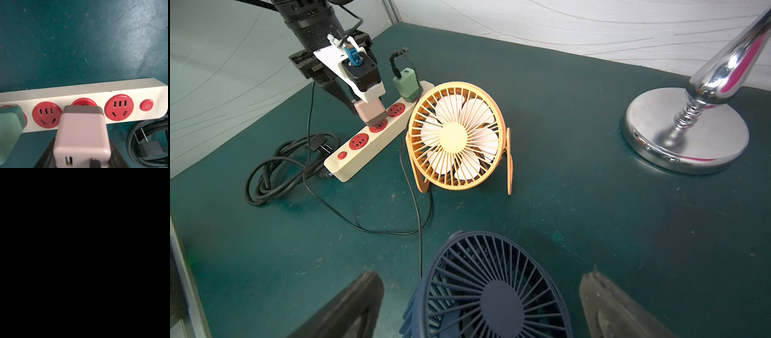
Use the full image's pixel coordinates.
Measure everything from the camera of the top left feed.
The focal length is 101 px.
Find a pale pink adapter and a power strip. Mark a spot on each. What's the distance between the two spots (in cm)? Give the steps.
Pale pink adapter: at (79, 132), depth: about 7.6 cm
Power strip: at (95, 91), depth: about 11.9 cm
Gap across the image: about 3.2 cm
Depth gap = 11.9 - 7.6 = 4.3 cm
Distance = sqrt(gap across the image^2 + depth gap^2) = sqrt(3.2^2 + 4.3^2) = 5.4 cm
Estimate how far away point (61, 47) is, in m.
0.121
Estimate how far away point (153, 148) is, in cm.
14.2
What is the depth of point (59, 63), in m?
0.127
